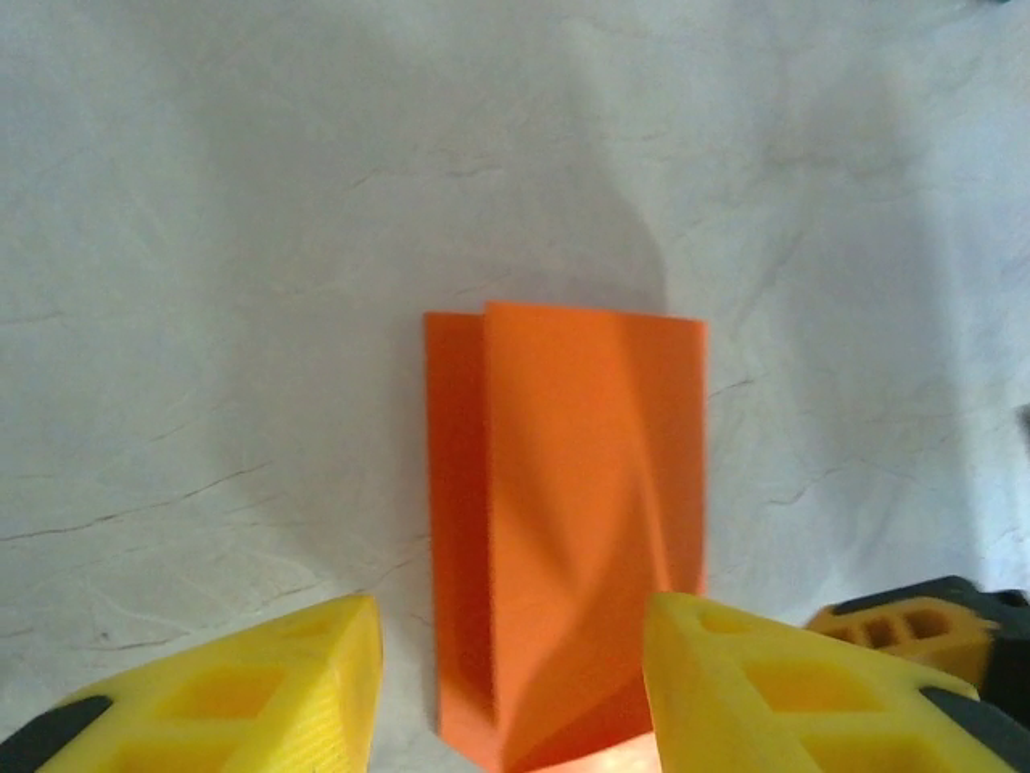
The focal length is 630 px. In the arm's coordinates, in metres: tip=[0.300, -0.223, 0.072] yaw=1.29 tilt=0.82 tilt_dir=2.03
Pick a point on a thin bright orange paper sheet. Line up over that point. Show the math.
Thin bright orange paper sheet: pixel (541, 540)
Spot straight below the gripper: (358, 570)
Offset right in the picture ≈ 0.031 m
Offset up in the picture ≈ 0.006 m
Picture right, in the arm's axes = (cos(yaw), sin(yaw)) = (cos(1.29), sin(1.29)) = (0.277, 0.961)
Picture up, in the arm's axes = (-sin(yaw), cos(yaw)) = (-0.961, 0.277)
Move = offset right * picture right + offset up * picture up = 0.031 * (0.277, 0.961) + 0.006 * (-0.961, 0.277) = (0.003, 0.031) m
New position = tip + move = (0.300, -0.223) + (0.003, 0.031) = (0.303, -0.192) m
Distance to move = sqrt(0.003^2 + 0.031^2) = 0.031 m
Lined up already (within 0.02 m)? 0.031 >= 0.02, so no
